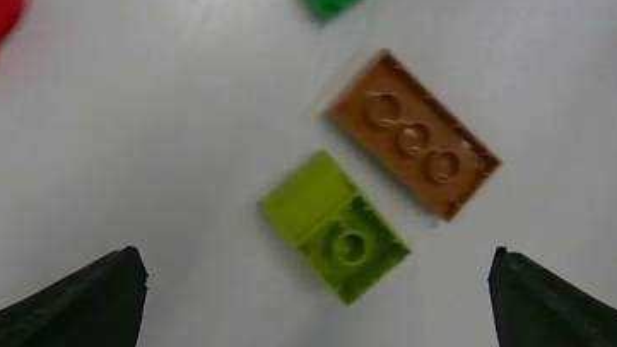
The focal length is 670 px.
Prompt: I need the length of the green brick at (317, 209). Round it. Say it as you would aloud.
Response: Five centimetres

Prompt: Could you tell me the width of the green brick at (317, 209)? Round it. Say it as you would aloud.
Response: Three centimetres

